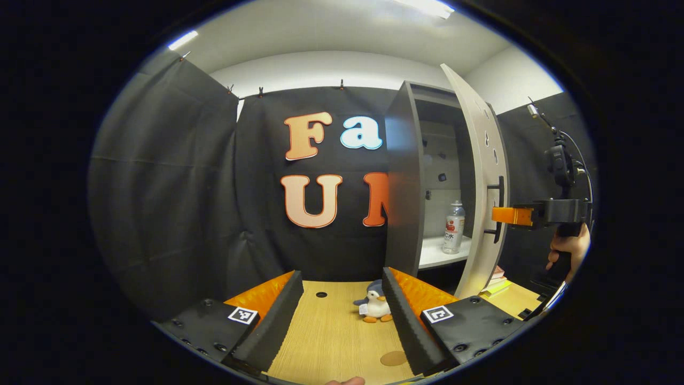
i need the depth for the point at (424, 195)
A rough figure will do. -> roughly 418 mm
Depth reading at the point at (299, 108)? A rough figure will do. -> roughly 929 mm
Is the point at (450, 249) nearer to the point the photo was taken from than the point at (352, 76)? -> yes
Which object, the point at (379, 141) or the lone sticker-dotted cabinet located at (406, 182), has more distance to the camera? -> the point at (379, 141)
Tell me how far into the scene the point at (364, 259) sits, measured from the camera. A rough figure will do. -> roughly 888 mm
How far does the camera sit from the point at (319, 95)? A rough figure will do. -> roughly 939 mm
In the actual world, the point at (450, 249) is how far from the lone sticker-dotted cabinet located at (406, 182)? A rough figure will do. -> roughly 318 mm
